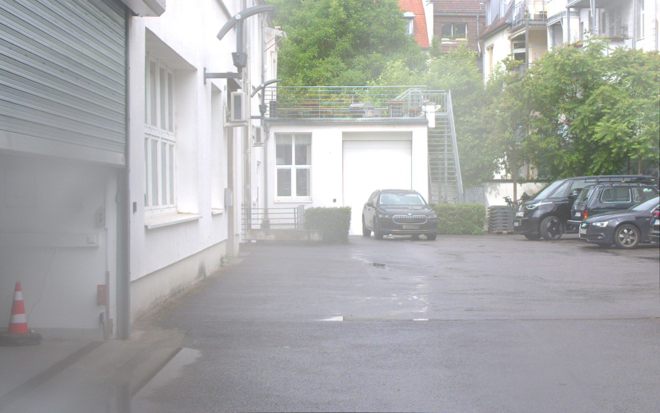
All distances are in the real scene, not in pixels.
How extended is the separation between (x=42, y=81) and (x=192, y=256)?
7.82 metres

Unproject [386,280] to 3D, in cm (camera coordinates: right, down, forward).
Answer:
(93, 124, 1879)

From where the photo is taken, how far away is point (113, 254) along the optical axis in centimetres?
1146

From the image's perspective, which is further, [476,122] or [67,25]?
[476,122]

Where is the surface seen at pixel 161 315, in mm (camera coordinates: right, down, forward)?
(-1825, 1237, 12948)

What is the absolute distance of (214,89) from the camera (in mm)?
18376

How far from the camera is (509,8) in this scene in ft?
237

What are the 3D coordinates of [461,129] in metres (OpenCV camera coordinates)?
(5.43, -2.93, 47.87)

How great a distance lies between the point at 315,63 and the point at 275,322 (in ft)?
186

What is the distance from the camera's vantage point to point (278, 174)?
41.0 metres

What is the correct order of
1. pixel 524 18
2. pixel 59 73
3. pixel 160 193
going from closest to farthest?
pixel 59 73
pixel 160 193
pixel 524 18

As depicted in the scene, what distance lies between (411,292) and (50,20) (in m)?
9.25

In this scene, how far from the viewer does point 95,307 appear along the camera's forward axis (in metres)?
11.5

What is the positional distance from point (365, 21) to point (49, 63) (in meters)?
63.9

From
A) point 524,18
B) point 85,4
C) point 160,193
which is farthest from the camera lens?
point 524,18

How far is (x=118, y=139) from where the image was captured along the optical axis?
1074 cm

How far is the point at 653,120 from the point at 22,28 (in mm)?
39848

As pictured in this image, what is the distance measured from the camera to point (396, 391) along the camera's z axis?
8905 mm

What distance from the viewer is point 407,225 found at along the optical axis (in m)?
33.9

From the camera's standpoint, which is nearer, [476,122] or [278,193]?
[278,193]

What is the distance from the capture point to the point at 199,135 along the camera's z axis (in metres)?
17.4

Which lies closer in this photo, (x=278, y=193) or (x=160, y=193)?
(x=160, y=193)

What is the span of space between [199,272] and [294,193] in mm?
24586
